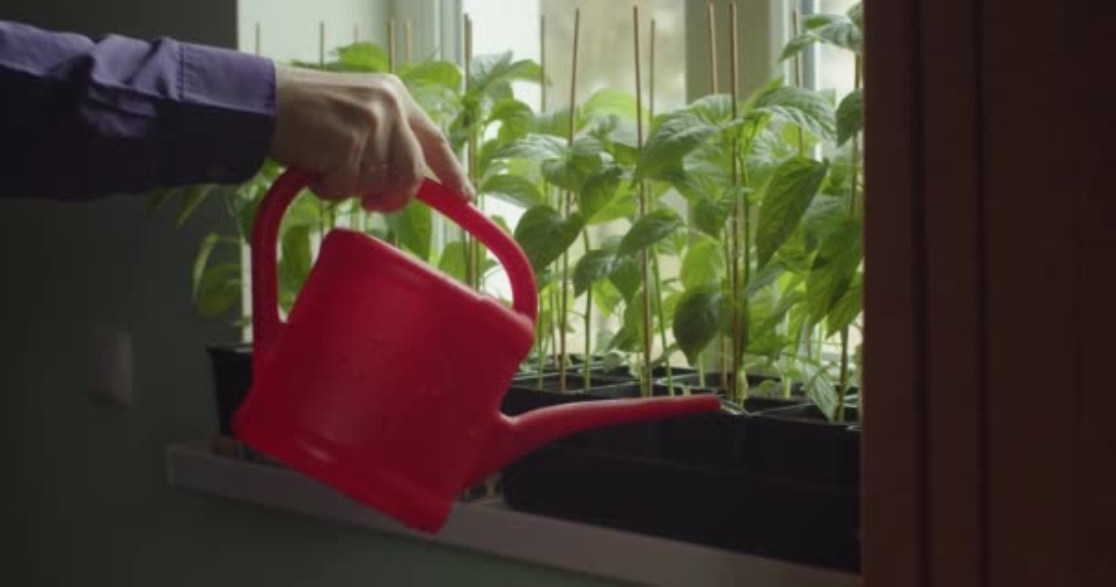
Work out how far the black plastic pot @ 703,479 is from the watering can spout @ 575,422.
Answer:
That's roughly 0.26 m.
